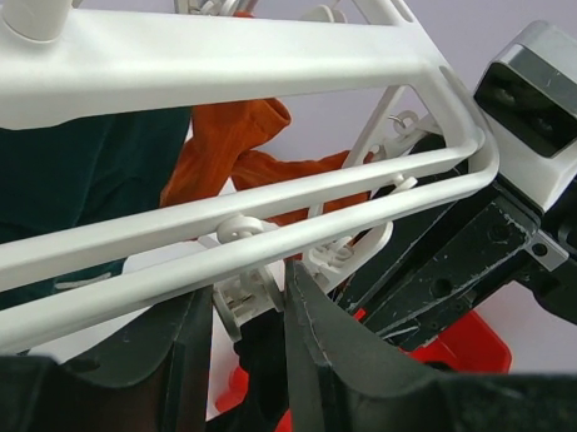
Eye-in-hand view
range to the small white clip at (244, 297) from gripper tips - 0.8 centimetres.
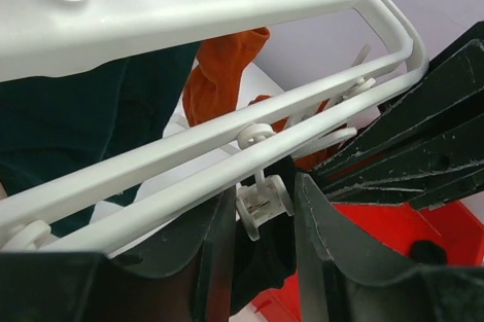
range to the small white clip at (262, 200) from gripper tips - 0.6 centimetres.
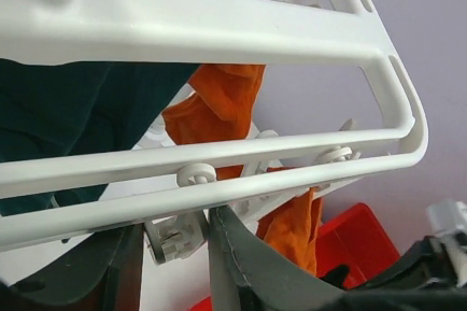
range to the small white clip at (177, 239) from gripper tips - 1.4 centimetres.
